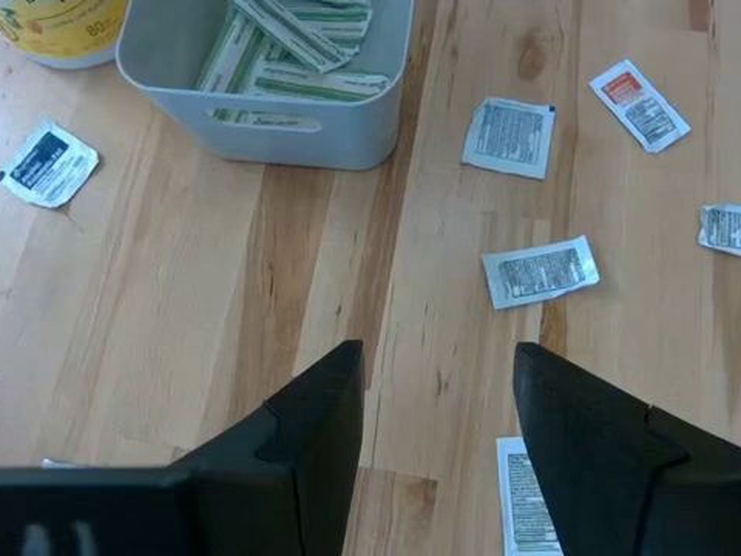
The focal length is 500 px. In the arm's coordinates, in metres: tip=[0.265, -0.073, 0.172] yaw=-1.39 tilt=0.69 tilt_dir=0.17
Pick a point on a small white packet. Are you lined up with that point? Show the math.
Small white packet: at (652, 121)
Going straight down, the gripper lands at: (417, 420)
Offset right in the picture ≈ 0.145 m
Offset up in the picture ≈ 0.176 m
Picture right, in the arm's axes = (cos(yaw), sin(yaw)) = (cos(-1.39), sin(-1.39)) = (0.180, -0.984)
Picture up, in the arm's axes = (-sin(yaw), cos(yaw)) = (0.984, 0.180)
Move = offset right × picture right + offset up × picture up = 0.145 × (0.180, -0.984) + 0.176 × (0.984, 0.180) = (0.199, -0.111) m
New position = tip + move = (0.265, -0.073) + (0.199, -0.111) = (0.464, -0.184) m
Distance to move = √(0.199² + (-0.111)²) = 0.228 m
Lined up (within 0.02 m)? 0.228 ≥ 0.02, so no
